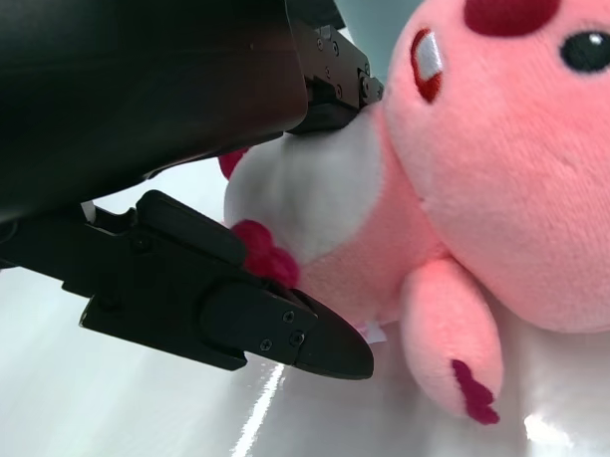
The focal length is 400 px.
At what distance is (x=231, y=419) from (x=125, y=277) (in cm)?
11.2

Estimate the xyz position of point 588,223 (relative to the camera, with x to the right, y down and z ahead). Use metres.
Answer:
(0.060, -0.001, 0.082)

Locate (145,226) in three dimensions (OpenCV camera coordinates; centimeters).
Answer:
(-3.4, 0.0, 8.5)

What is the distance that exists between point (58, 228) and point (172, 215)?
0.02 m

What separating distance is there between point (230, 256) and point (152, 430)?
0.450 ft

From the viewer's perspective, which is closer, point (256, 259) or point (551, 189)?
point (551, 189)

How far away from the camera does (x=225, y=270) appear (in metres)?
0.09

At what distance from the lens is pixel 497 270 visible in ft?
0.34

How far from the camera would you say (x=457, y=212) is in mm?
98

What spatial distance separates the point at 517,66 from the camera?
82 mm

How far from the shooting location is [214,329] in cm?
9.1

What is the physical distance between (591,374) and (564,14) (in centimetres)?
10.3

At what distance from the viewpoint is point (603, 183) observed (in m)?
0.08

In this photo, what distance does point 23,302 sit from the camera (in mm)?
353

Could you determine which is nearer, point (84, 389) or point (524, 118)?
point (524, 118)

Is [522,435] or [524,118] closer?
[524,118]

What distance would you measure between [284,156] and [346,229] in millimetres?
32

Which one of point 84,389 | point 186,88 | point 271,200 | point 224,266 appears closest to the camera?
point 186,88

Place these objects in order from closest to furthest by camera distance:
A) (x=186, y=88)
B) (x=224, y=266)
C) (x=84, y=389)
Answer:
(x=186, y=88) < (x=224, y=266) < (x=84, y=389)

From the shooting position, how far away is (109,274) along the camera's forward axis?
0.08 m

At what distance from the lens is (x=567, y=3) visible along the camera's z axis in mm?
76

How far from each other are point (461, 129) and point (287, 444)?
0.416 feet

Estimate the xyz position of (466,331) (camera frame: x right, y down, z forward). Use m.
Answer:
(0.043, 0.027, 0.104)
